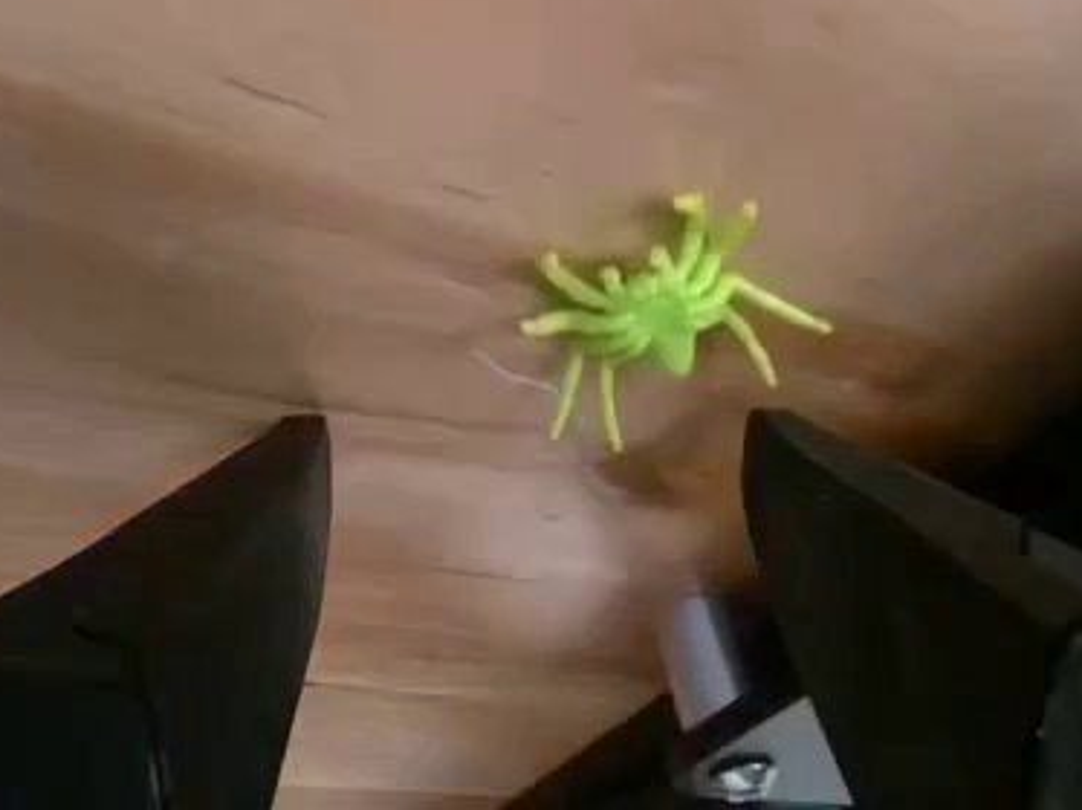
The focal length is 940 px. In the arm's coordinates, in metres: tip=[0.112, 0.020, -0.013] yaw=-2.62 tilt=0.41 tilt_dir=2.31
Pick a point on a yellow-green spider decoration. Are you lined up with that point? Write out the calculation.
Yellow-green spider decoration: at (652, 319)
Going straight down, the gripper lands at: (548, 435)
Gap right in the picture ≈ 0.009 m
Gap up in the picture ≈ 0.020 m
Picture right, in the arm's axes = (cos(yaw), sin(yaw)) = (cos(-2.62), sin(-2.62)) = (-0.867, -0.498)
Picture up, in the arm's axes = (-sin(yaw), cos(yaw)) = (0.498, -0.867)
Move = gap right × picture right + gap up × picture up = 0.009 × (-0.867, -0.498) + 0.020 × (0.498, -0.867) = (0.002, -0.022) m
Target = tip + move = (0.112, 0.020) + (0.002, -0.022) = (0.114, -0.002) m
Distance to move = √(0.002² + (-0.022)²) = 0.022 m
Lined up (within 0.02 m)? 0.022 ≥ 0.02, so no
